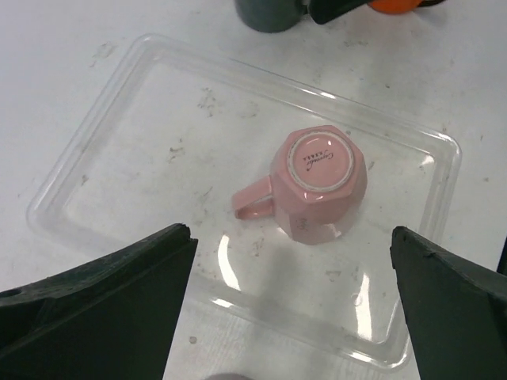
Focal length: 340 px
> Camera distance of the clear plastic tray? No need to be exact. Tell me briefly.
The clear plastic tray has a depth from the camera of 373 mm.
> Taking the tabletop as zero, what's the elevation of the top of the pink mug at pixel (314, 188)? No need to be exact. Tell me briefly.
The top of the pink mug at pixel (314, 188) is 113 mm above the tabletop.
